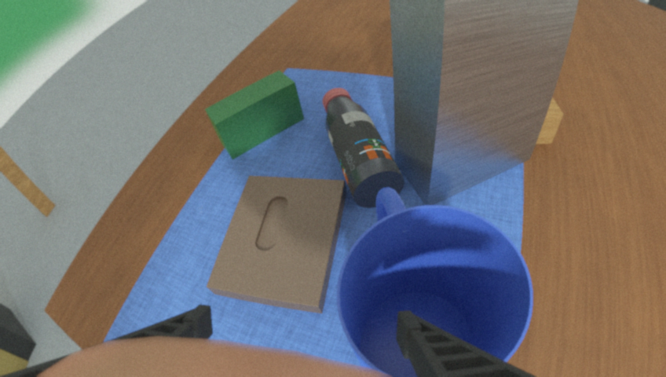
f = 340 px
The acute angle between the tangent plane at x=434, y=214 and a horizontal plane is 89 deg.
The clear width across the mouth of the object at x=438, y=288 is 7.9 cm.
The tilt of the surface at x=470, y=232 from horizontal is 89 deg.
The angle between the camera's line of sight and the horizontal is 51 deg.
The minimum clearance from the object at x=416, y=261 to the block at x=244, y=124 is 17.7 cm.
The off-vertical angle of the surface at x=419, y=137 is 0 deg.
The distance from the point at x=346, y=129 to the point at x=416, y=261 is 14.0 cm.
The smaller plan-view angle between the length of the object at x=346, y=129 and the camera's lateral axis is 75 deg.
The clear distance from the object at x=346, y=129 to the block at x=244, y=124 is 2.4 cm.
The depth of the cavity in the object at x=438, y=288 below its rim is 10.6 cm.
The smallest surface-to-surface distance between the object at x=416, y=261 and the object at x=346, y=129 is 4.0 cm.
